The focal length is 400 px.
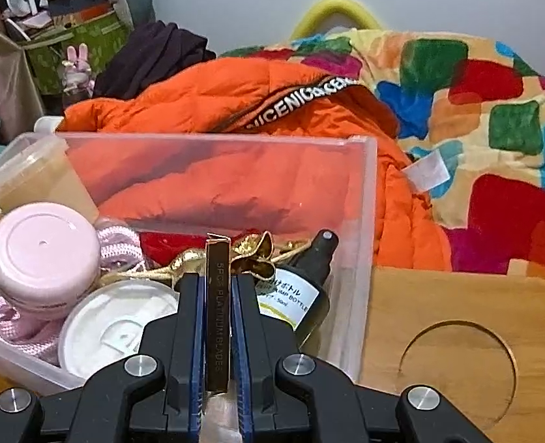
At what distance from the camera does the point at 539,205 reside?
1.526 ft

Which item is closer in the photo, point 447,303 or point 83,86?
point 447,303

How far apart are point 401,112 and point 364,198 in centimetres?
64.8

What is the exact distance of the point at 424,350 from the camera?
0.203 meters

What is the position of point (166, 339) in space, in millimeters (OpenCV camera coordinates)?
(-23, 27, 87)

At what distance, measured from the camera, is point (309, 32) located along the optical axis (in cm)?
159.6

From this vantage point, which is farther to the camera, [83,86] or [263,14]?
[263,14]

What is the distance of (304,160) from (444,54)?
70.7cm

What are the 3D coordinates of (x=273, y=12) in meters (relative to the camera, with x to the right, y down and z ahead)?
(0.028, -0.898, 1.587)

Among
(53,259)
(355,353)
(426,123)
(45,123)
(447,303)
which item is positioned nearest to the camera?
(355,353)

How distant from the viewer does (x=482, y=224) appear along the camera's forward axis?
0.476 meters

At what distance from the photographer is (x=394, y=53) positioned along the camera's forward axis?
83.3 cm

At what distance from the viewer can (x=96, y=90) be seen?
1001 mm

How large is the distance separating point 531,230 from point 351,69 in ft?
1.855

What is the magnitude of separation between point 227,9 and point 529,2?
1.339 meters

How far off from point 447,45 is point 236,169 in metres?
0.746

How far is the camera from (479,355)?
19.4 centimetres

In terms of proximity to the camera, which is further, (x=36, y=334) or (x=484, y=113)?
(x=484, y=113)

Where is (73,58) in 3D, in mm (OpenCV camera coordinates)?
(-587, -488, 1032)

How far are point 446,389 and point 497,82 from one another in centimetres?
64.4

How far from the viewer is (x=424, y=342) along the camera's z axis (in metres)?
0.206

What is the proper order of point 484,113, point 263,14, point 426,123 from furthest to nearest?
point 263,14 > point 426,123 > point 484,113

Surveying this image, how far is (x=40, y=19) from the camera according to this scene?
1.482 metres
